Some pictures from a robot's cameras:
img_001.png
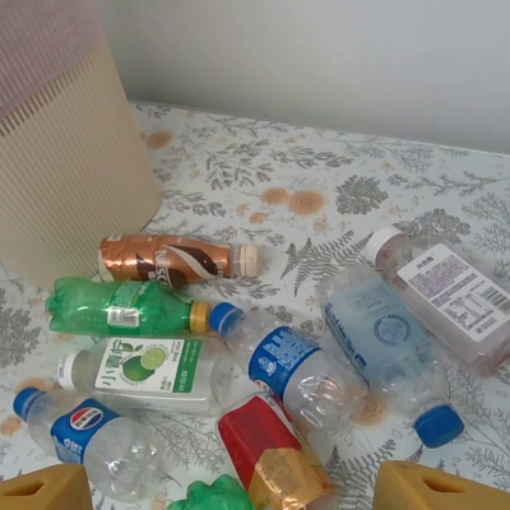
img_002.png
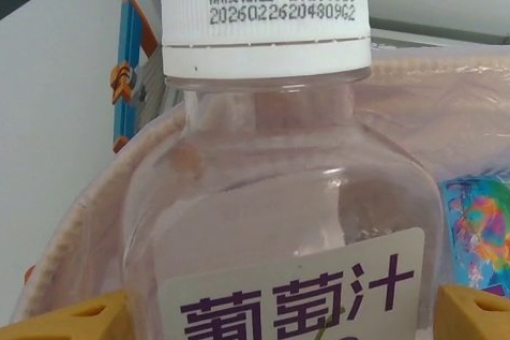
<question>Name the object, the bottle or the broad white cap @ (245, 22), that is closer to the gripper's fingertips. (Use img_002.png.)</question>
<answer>the bottle</answer>
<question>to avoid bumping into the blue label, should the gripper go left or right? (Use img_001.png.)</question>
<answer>left</answer>
